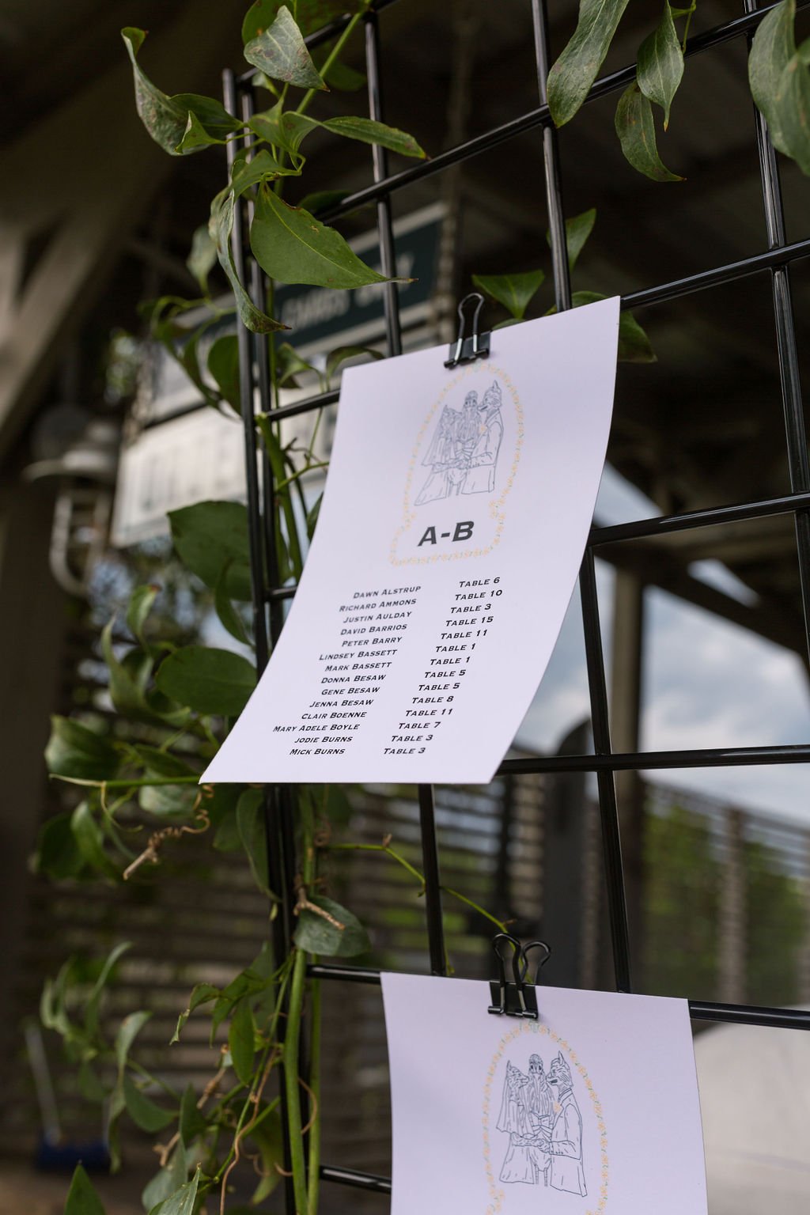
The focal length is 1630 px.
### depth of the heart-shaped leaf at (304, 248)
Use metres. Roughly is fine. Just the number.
0.60

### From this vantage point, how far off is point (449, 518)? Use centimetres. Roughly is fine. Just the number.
63

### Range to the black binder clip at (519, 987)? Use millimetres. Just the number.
596

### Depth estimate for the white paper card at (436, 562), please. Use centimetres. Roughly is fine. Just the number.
62

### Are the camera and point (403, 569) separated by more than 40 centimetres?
Yes.

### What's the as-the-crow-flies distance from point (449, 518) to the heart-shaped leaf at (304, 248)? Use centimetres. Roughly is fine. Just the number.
12

